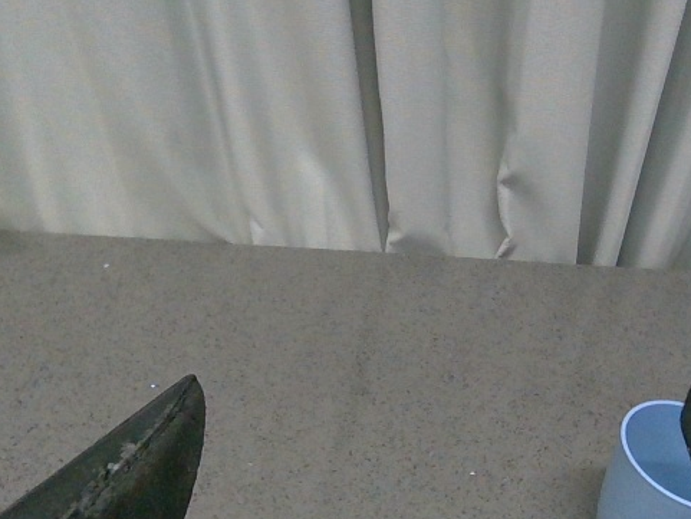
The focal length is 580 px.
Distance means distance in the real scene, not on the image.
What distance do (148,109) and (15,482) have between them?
1.228ft

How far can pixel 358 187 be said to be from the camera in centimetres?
64.5

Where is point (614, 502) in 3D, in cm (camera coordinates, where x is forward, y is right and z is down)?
(32.8, 16.3, 14.7)

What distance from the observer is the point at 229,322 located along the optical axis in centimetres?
57.5

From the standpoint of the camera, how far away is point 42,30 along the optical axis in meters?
0.578

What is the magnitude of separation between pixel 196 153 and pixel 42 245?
8.70 inches

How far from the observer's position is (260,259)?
0.685 m

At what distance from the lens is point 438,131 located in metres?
0.602

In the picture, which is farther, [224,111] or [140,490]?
[224,111]

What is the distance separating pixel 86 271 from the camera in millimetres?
649

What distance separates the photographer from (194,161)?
65.0 cm

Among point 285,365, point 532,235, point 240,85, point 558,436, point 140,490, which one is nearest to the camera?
point 140,490

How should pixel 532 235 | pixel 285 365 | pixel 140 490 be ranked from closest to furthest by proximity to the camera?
pixel 140 490
pixel 285 365
pixel 532 235

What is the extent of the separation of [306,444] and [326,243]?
0.311 metres

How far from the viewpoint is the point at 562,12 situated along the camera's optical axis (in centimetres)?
53.1

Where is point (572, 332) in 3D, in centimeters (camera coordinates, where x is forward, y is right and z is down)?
(57.3, 23.4, 7.5)

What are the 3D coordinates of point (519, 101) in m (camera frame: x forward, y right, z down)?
(0.580, 0.177, -0.160)

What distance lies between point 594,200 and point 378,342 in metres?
0.317

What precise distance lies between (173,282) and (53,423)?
0.210 m

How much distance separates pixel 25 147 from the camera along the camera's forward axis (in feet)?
2.131

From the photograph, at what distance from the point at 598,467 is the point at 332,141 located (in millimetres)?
406

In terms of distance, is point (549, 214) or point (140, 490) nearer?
point (140, 490)

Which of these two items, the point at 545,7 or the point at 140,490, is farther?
the point at 545,7
